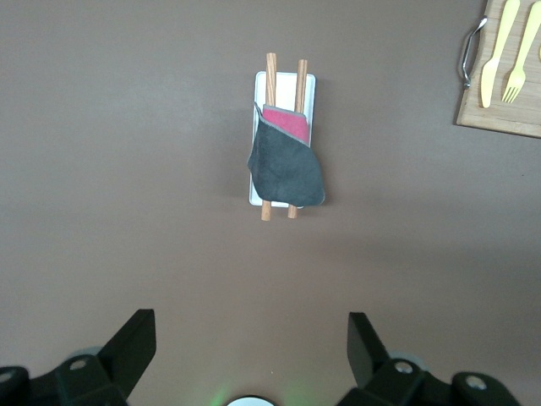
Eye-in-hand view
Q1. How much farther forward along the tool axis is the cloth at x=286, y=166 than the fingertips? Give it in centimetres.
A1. 34 centimetres

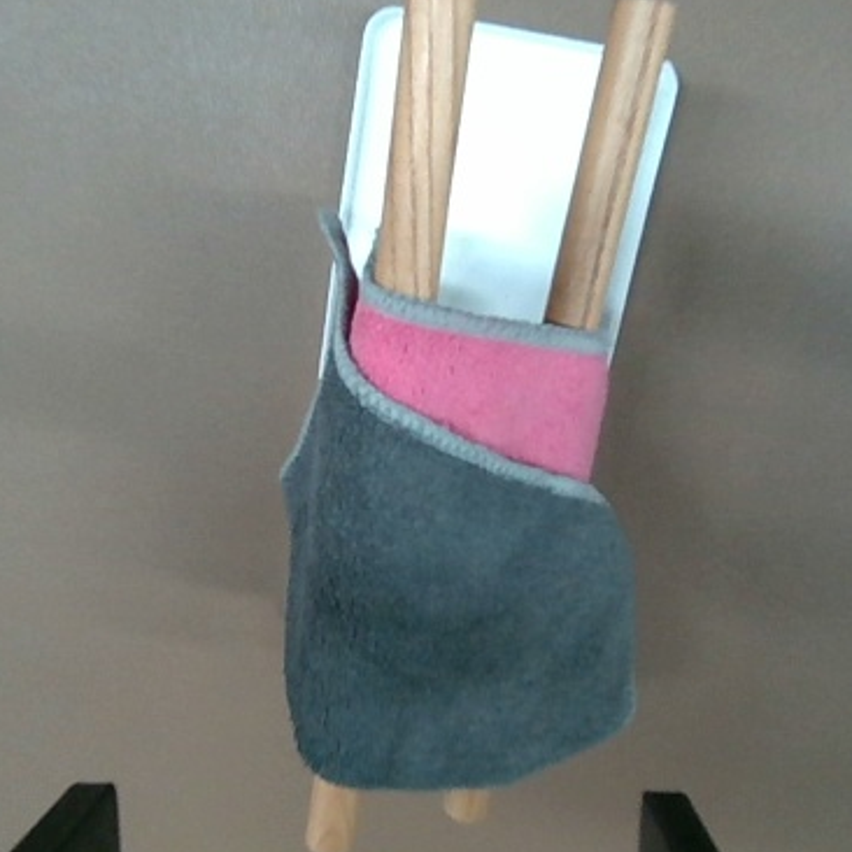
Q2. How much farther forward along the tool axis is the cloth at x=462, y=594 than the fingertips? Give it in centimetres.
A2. 7 centimetres

